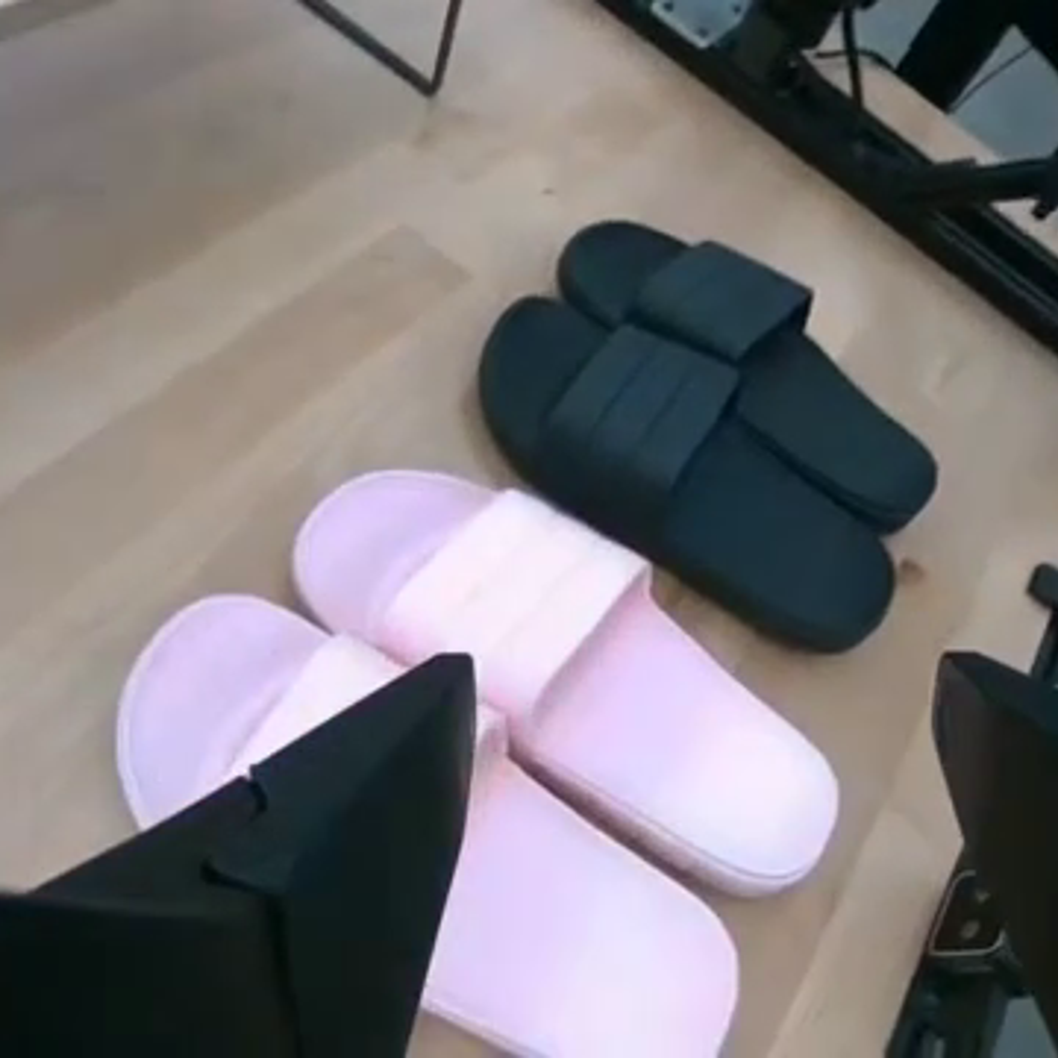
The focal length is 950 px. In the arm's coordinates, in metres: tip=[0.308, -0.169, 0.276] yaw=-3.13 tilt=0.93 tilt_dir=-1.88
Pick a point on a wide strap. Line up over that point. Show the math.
Wide strap: at (521, 583)
Spot straight below the gripper: (350, 954)
Error right in the image ≈ 0.040 m
Error up in the image ≈ 0.133 m
Image right, in the arm's axes = (cos(yaw), sin(yaw)) = (cos(-3.13), sin(-3.13)) = (-1.000, -0.012)
Image up, in the arm's axes = (-sin(yaw), cos(yaw)) = (0.012, -1.000)
Move = error right × image right + error up × image up = 0.040 × (-1.000, -0.012) + 0.133 × (0.012, -1.000) = (-0.038, -0.133) m
New position = tip + move = (0.308, -0.169) + (-0.038, -0.133) = (0.270, -0.302) m
Length of the move = √((-0.038)² + (-0.133)²) = 0.138 m
Lined up to begin with (within 0.02 m)? 0.138 ≥ 0.02, so no
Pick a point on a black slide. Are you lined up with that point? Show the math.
Black slide: at (659, 283)
Spot straight below the gripper: (350, 954)
Error right in the image ≈ 0.104 m
Error up in the image ≈ 0.320 m
Image right, in the arm's axes = (cos(yaw), sin(yaw)) = (cos(-3.13), sin(-3.13)) = (-1.000, -0.012)
Image up, in the arm's axes = (-sin(yaw), cos(yaw)) = (0.012, -1.000)
Move = error right × image right + error up × image up = 0.104 × (-1.000, -0.012) + 0.320 × (0.012, -1.000) = (-0.100, -0.321) m
New position = tip + move = (0.308, -0.169) + (-0.100, -0.321) = (0.208, -0.490) m
Length of the move = √((-0.100)² + (-0.321)²) = 0.336 m
Lined up (within 0.02 m)? 0.336 ≥ 0.02, so no
